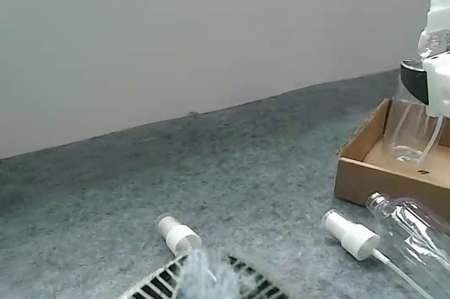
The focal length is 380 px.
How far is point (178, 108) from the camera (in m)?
0.487
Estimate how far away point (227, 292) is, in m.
0.112
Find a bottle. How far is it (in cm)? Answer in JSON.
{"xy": [439, 261], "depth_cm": 27.4}
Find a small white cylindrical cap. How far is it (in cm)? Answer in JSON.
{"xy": [357, 239], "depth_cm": 27.3}
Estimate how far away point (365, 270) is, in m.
0.273
